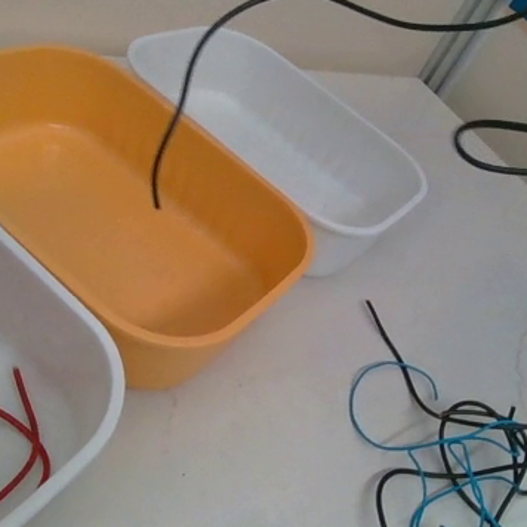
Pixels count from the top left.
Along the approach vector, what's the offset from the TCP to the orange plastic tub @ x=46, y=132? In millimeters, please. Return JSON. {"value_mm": 359}
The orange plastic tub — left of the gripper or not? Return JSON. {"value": true}
